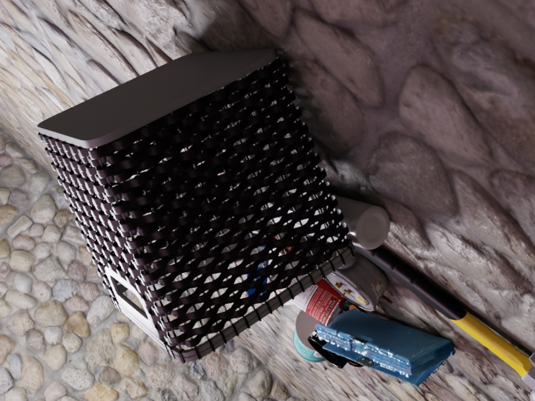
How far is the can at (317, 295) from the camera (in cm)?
108.5
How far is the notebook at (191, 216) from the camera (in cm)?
116.6
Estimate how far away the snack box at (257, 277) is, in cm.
107.1
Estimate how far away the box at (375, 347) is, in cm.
104.3
